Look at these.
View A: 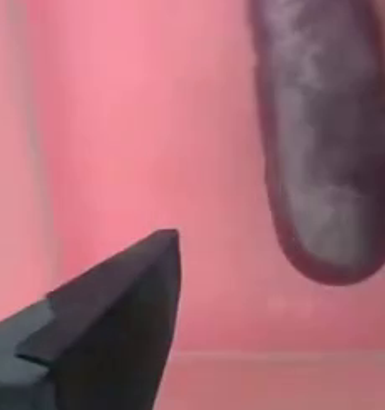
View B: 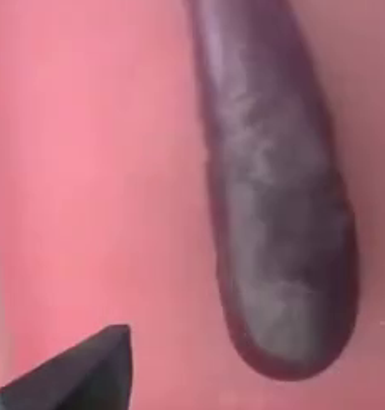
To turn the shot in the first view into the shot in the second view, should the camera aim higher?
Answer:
yes
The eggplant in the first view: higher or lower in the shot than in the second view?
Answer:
higher
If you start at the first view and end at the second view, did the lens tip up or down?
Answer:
up
